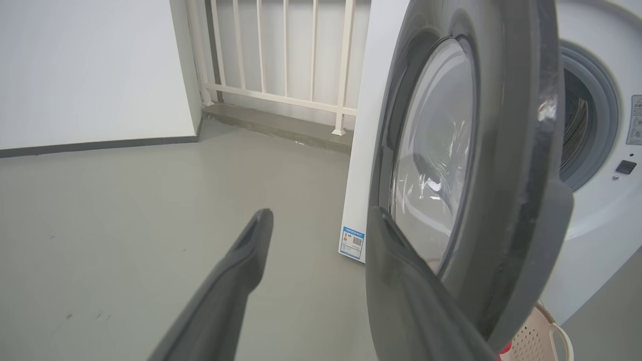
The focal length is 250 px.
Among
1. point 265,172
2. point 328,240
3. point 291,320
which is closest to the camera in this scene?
point 291,320

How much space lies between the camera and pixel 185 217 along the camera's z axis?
86.4 centimetres

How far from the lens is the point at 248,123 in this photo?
1510 mm

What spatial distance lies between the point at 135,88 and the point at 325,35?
96.4 cm

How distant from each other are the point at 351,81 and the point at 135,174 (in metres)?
1.094

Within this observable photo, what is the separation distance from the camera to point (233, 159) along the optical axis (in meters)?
1.215

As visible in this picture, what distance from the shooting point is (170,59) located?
1.142 m

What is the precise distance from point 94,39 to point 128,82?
7.98 inches

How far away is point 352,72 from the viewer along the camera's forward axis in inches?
47.32

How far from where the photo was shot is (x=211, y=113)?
1604 mm

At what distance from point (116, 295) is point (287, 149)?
3.169 ft

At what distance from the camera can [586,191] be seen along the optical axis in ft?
1.452

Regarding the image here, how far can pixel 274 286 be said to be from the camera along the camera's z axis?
0.672m

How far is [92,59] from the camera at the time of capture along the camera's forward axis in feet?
3.404

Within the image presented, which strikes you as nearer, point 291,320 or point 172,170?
point 291,320

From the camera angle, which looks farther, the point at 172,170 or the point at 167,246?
the point at 172,170

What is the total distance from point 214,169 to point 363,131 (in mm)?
832

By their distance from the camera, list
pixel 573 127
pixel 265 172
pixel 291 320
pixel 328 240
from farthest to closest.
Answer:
pixel 265 172 → pixel 328 240 → pixel 291 320 → pixel 573 127

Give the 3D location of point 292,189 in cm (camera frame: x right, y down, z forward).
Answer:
(-11.8, -0.9, 105.1)

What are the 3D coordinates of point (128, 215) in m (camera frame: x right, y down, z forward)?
(-0.678, 0.087, 0.848)

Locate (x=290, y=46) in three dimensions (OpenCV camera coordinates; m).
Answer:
(-0.163, -0.791, 1.319)

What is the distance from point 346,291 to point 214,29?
163.2 cm
